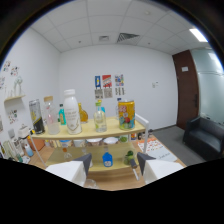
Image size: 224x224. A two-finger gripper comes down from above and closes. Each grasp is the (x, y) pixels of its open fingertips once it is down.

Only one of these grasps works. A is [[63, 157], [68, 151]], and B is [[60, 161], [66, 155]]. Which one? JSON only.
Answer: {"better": "A", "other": "finger_hits_object"}

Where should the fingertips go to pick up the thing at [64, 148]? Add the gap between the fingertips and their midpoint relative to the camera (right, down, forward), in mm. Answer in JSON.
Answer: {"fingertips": [[62, 155], [70, 152]], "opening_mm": 41, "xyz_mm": [-193, 177, 304]}

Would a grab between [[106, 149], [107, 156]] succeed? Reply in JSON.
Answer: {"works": true}

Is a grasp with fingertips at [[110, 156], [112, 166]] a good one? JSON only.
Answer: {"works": false, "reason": "misses"}

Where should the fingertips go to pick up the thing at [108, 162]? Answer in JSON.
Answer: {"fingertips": [[101, 153], [111, 153]]}

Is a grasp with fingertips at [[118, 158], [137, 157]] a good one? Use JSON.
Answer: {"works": true}

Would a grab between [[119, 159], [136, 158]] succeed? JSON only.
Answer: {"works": true}

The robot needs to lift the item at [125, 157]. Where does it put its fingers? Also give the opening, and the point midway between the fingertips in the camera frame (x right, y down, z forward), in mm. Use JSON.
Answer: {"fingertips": [[120, 157], [137, 161]], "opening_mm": 77, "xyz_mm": [70, 198, 329]}

